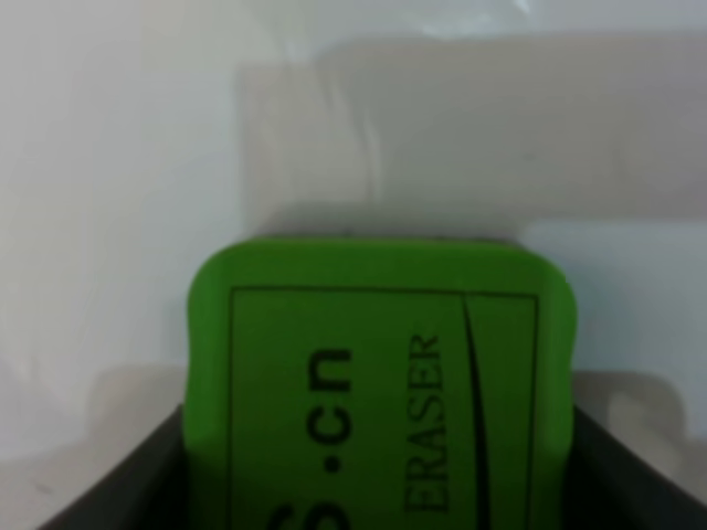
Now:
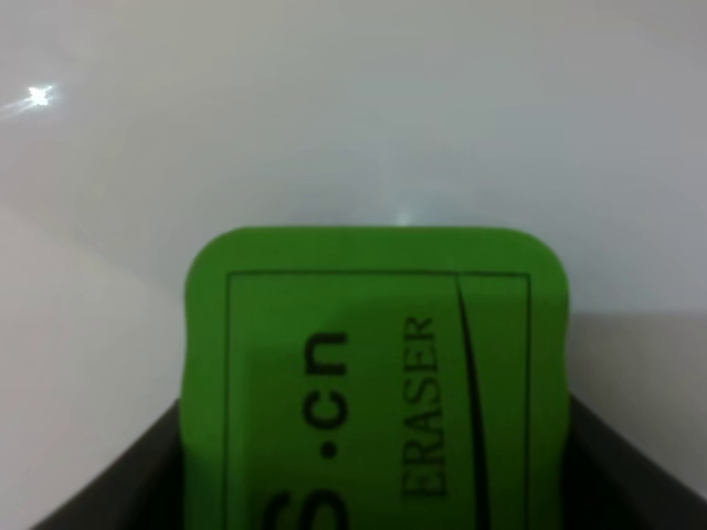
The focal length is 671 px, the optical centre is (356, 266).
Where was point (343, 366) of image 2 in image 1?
moved
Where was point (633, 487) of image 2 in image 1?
on the gripper
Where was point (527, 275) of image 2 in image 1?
moved
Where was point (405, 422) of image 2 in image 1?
moved
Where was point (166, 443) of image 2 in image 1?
on the gripper
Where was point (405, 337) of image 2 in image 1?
moved
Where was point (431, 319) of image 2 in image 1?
moved
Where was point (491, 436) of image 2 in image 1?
moved
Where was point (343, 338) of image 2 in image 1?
moved
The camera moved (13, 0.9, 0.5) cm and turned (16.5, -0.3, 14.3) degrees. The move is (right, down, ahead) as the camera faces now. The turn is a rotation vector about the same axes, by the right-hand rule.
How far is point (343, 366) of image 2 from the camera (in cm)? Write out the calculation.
Match in image 1: it moved, so can't triangulate
Depth ≈ 9.6 cm
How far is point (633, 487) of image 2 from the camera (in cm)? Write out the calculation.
Match in image 1: it moves with the camera, so can't triangulate
Depth ≈ 8.7 cm
